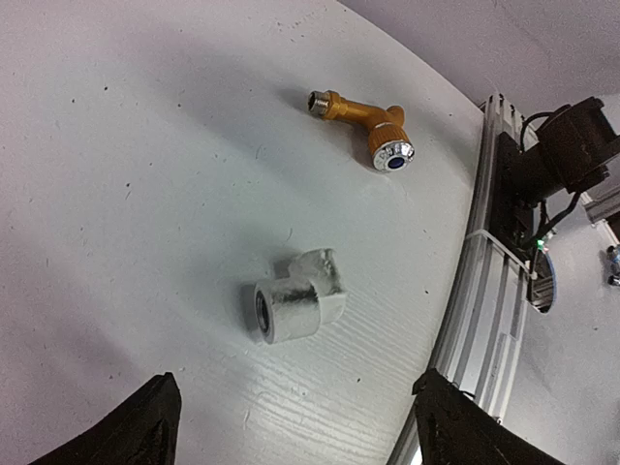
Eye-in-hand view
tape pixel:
No tape in view
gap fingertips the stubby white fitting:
9 centimetres
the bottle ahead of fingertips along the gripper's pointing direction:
No bottle visible
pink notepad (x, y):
No pink notepad in view
